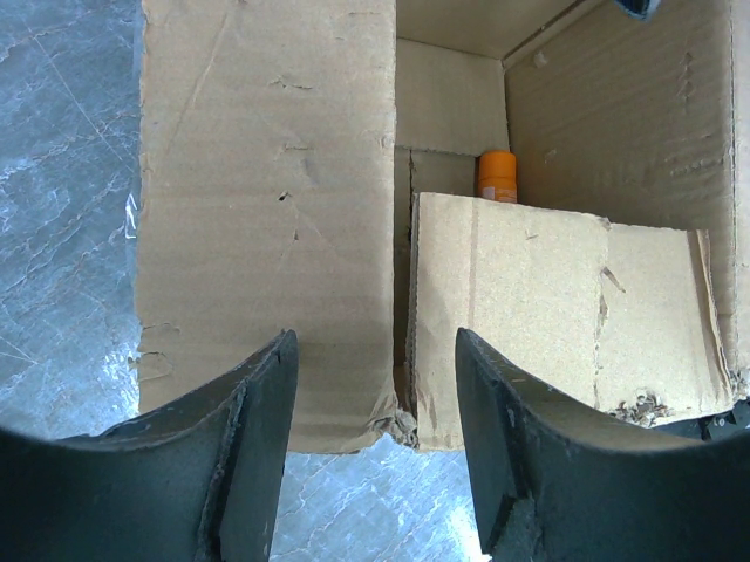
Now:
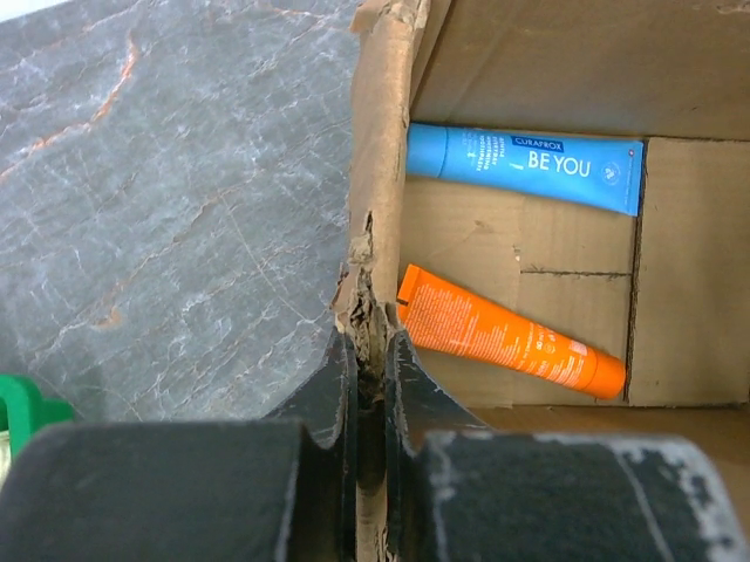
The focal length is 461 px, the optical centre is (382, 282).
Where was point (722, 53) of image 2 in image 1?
out of view
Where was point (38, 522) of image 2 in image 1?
on the gripper
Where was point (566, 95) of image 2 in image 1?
out of view
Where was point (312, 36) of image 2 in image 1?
out of view
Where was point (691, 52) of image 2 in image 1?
out of view
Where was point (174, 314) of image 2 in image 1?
out of view
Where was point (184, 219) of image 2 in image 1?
out of view
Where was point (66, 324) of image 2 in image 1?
out of view
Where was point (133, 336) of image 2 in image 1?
out of view
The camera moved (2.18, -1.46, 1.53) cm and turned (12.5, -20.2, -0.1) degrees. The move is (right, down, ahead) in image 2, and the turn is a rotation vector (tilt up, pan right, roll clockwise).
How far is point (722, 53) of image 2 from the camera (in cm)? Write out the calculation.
Match in image 1: out of view, so can't triangulate
Depth ~ 17.4 cm
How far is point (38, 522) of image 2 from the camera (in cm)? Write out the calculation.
Match in image 1: it moves with the camera, so can't triangulate
Depth ~ 3.0 cm
